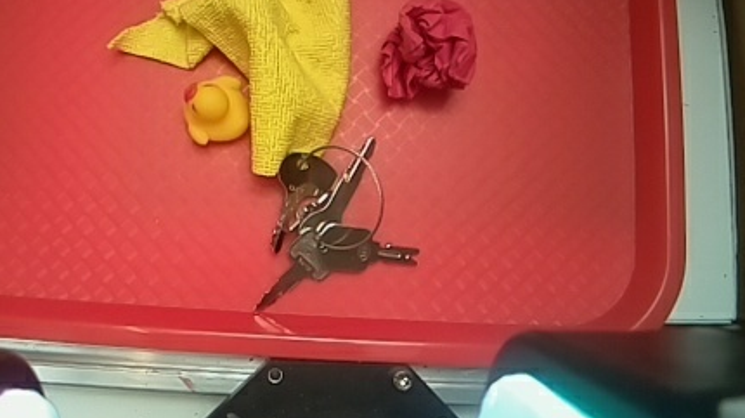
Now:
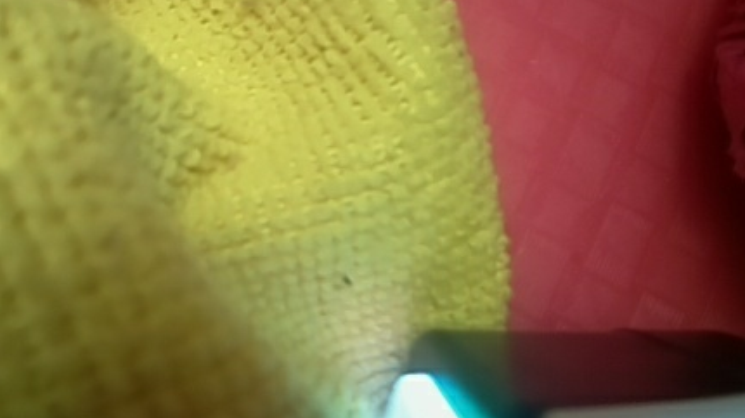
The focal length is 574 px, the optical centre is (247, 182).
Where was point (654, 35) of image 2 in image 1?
[386, 27]
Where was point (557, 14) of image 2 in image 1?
[362, 14]
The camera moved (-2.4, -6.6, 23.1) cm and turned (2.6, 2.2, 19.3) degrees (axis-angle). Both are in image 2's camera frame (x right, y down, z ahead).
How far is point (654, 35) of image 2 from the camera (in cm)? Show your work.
Match in image 1: (386, 27)
Lens distortion: too large to triangulate
Depth ≈ 7.6 cm
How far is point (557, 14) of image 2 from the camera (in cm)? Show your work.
Match in image 1: (362, 14)
Lens distortion: too large to triangulate
Depth ≈ 7.7 cm
